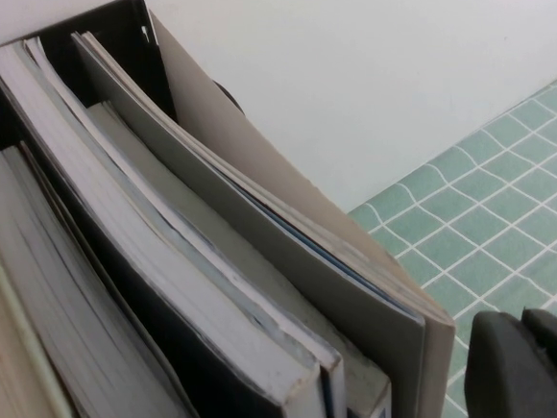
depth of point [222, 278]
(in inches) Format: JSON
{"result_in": 6.0}
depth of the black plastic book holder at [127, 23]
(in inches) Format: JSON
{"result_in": 11.5}
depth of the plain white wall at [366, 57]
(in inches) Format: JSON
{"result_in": 18.7}
